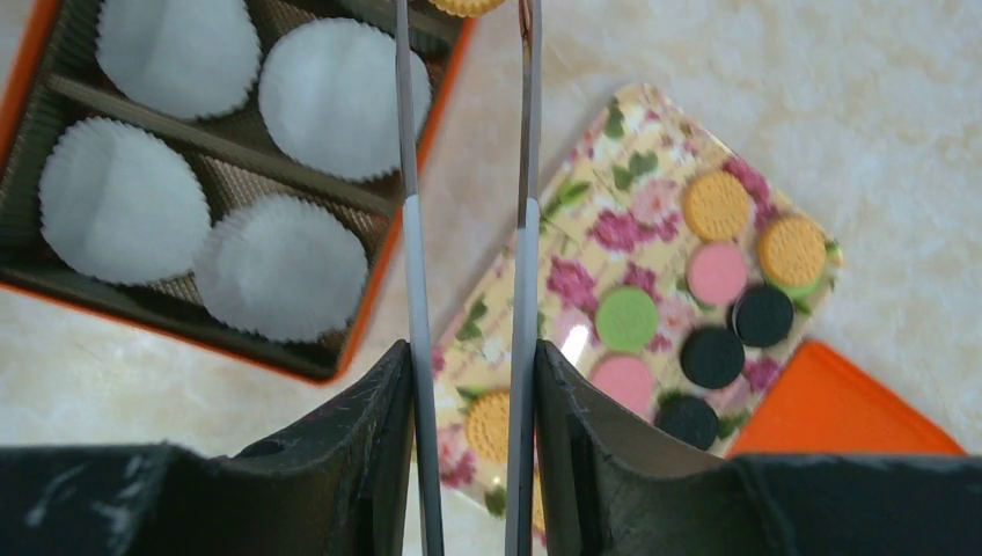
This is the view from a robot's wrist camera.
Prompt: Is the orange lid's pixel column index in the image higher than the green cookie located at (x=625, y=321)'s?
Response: yes

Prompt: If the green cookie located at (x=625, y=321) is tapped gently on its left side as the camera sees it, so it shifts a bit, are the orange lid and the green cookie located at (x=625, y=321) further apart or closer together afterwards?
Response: closer together

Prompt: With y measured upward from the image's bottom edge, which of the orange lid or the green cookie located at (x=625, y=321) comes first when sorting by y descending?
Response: the green cookie

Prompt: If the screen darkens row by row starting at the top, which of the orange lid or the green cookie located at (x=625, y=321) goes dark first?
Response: the green cookie

